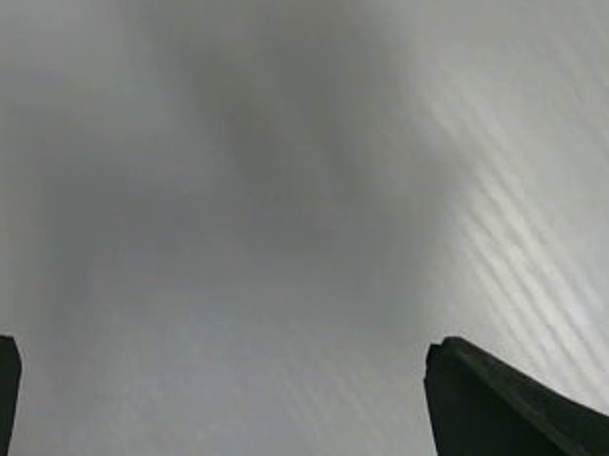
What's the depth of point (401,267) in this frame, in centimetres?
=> 24.0 centimetres.
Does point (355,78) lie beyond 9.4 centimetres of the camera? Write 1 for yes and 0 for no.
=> 1
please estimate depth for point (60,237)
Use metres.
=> 0.246 metres.
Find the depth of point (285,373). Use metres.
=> 0.247 metres.
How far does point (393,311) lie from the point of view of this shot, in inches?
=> 9.5 inches.
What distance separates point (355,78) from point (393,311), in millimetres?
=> 71 millimetres.
